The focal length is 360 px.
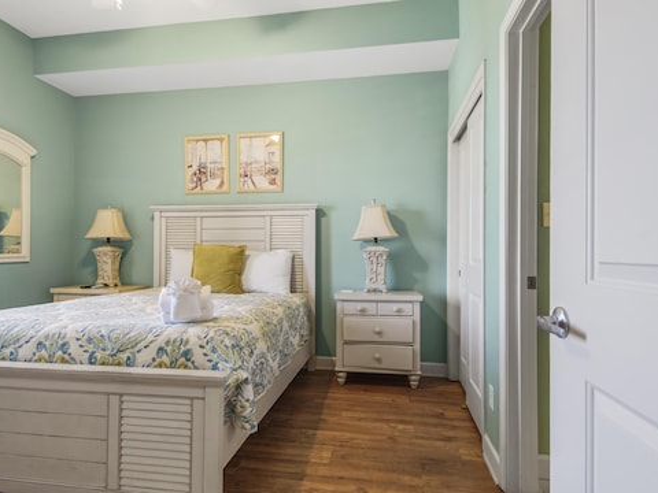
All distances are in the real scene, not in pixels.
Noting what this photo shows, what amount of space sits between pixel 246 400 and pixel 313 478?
559 millimetres

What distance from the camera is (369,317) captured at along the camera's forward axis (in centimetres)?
283

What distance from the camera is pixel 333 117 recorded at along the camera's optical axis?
10.8ft

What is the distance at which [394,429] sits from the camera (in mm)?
2163

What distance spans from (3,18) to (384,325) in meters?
3.94

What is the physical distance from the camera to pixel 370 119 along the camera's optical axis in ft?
10.6

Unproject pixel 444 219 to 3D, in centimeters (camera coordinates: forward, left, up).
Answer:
(316, -99, 23)

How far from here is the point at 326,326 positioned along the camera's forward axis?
3.25 m

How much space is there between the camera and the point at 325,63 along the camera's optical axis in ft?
9.92

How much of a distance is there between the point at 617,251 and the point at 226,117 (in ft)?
11.0

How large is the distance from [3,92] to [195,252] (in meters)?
2.04

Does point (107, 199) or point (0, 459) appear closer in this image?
point (0, 459)

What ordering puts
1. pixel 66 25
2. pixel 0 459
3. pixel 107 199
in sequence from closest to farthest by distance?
pixel 0 459 → pixel 66 25 → pixel 107 199

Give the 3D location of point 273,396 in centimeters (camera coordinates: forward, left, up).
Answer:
(209, 32, -87)

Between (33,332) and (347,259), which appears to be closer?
(33,332)

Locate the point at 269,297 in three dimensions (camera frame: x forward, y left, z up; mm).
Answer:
(2706, 450, -386)

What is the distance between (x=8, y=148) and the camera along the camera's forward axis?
2.92m

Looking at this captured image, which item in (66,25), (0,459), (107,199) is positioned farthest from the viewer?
(107,199)

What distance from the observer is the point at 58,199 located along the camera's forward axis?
3435mm

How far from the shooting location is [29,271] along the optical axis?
3.13 m

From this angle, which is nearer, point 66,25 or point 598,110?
point 598,110

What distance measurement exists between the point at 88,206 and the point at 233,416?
3.16 meters

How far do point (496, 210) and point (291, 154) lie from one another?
208 centimetres
